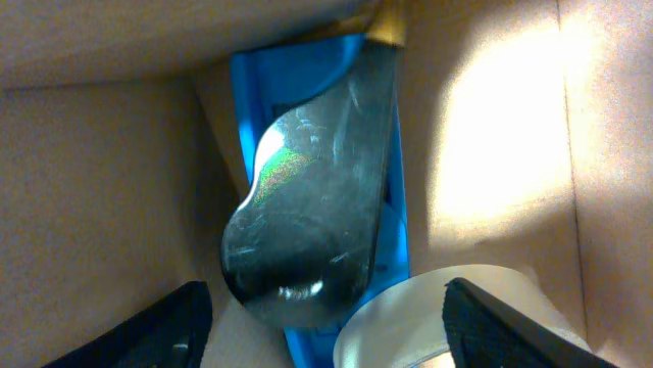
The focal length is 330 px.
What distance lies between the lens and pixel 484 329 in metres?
0.072

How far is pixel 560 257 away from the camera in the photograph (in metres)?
0.134

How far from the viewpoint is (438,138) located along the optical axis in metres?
0.123

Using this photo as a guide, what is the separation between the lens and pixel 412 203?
134 millimetres

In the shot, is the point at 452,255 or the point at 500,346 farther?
the point at 452,255

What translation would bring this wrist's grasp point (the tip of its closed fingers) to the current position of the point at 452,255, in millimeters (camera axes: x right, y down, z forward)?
(55, -4, 45)

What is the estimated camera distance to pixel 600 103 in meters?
0.111

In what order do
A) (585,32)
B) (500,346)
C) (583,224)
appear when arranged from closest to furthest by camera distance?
(500,346)
(585,32)
(583,224)

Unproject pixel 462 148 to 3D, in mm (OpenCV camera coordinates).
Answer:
(52, -13, 124)

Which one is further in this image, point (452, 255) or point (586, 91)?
point (452, 255)

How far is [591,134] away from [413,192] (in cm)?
6.4

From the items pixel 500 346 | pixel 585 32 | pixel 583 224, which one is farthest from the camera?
pixel 583 224

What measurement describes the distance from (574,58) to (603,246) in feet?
0.242

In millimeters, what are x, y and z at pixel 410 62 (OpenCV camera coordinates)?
(30, -41, 115)

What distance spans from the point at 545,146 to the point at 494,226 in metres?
0.036

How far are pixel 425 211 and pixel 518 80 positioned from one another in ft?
0.188

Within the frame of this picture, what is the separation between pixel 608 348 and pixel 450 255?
83 millimetres

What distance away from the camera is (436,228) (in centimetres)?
13.6

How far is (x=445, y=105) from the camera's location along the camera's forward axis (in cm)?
11.9

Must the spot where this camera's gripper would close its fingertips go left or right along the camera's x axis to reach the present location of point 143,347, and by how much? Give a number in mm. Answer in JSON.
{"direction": "left", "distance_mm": 35}

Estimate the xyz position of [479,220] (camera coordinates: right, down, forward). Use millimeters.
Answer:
(63, 15, 133)

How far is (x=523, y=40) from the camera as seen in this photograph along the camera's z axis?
0.108m

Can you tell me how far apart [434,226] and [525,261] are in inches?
1.63

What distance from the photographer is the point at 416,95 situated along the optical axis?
0.118 m

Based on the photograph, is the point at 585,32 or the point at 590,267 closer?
the point at 585,32

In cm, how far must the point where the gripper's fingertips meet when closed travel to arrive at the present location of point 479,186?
7.7

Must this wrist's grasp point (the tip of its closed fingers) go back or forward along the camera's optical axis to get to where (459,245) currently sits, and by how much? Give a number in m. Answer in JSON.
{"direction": "forward", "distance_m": 0.043}
